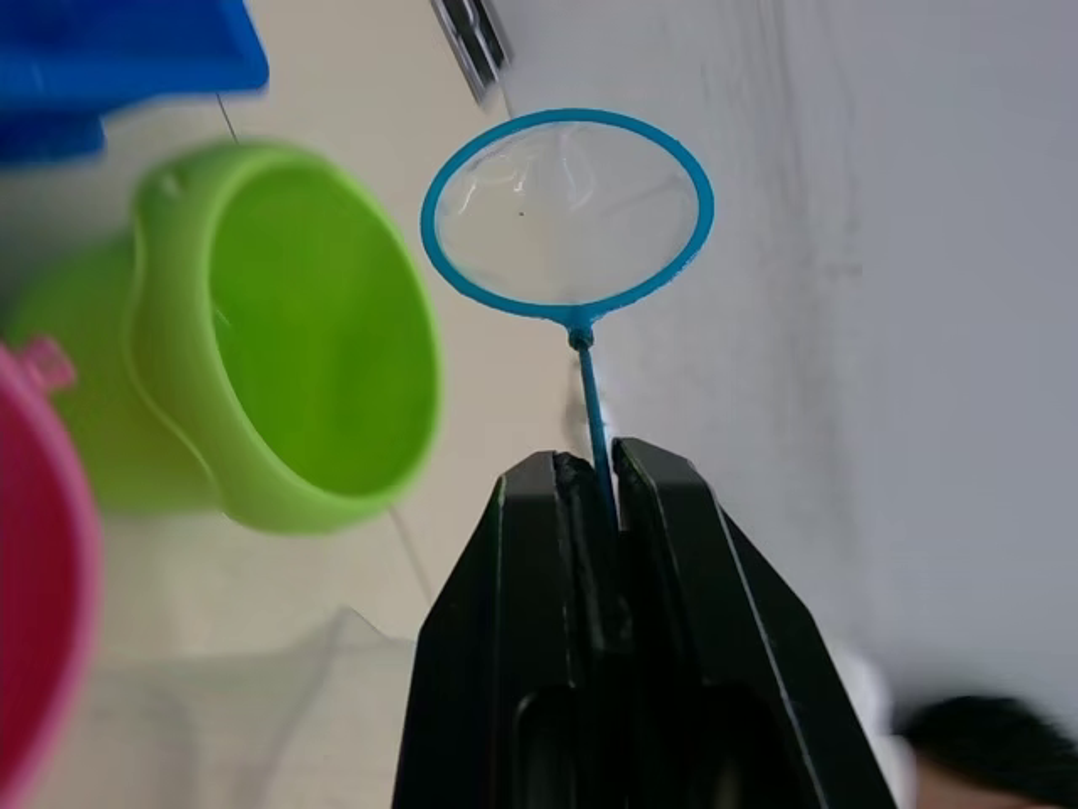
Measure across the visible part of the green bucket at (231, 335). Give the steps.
Physical size ≈ 10.6 cm
Edge pixels: (145, 179), (336, 526)
Apparent size = √((336 - 145)² + (526 - 179)²) = 396 px
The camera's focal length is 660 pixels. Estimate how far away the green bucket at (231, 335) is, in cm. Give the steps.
Distance from the camera = focal length × physical size / apparent size = 660 × 10.6 / 396 = 17.7 cm
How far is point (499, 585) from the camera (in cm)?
6.3
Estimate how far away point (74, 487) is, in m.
0.13
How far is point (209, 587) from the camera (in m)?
0.26
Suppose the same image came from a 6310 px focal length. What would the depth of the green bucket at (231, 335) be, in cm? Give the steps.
Distance from the camera = focal length × physical size / apparent size = 6310 × 10.6 / 396 = 168.9 cm
